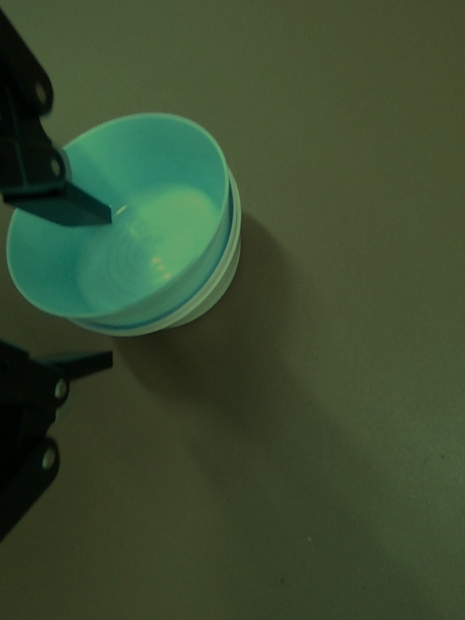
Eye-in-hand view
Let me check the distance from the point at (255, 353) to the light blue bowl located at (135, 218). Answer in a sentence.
Measured point to point, the point at (255, 353) and the light blue bowl located at (135, 218) are 11.0 centimeters apart.
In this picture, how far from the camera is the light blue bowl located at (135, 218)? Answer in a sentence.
The distance from the camera to the light blue bowl located at (135, 218) comes out to 23.0 centimeters.
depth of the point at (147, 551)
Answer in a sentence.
The estimated depth of the point at (147, 551) from the camera is 21.0 centimeters.
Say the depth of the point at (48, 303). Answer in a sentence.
The distance between the lens and the point at (48, 303) is 18.5 centimeters.
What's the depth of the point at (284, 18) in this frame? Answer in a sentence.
The distance between the lens and the point at (284, 18) is 25.8 centimeters.
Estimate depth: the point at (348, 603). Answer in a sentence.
The point at (348, 603) is at a depth of 18.2 centimeters.
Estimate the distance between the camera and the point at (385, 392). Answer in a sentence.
The distance from the camera to the point at (385, 392) is 19.7 centimeters.
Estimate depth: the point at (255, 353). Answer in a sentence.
Relative to the camera, the point at (255, 353) sits at a depth of 21.9 centimeters.
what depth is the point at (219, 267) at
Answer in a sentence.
The image puts the point at (219, 267) at a depth of 19.0 centimeters.
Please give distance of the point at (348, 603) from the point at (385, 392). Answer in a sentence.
The distance from the point at (348, 603) to the point at (385, 392) is 10.4 centimeters.
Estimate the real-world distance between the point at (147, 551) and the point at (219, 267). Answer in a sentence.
The point at (147, 551) and the point at (219, 267) are 16.4 centimeters apart.
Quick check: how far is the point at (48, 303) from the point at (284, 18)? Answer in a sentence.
The point at (48, 303) and the point at (284, 18) are 24.8 centimeters apart.
